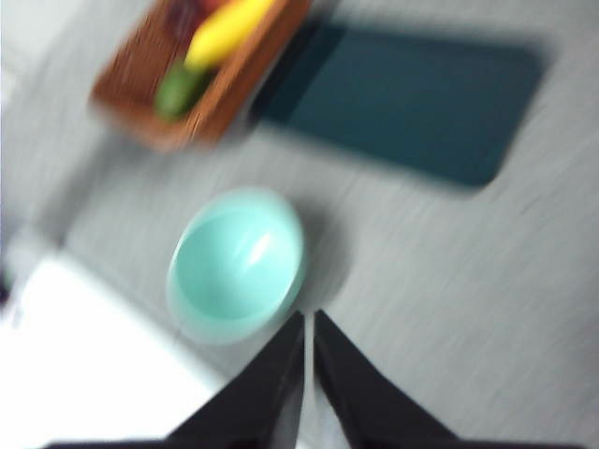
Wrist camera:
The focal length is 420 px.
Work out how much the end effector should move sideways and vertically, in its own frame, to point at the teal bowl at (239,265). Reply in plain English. You'd move 6.5cm left and 11.0cm down.
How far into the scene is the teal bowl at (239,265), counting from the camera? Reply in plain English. Its depth is about 40.1cm.
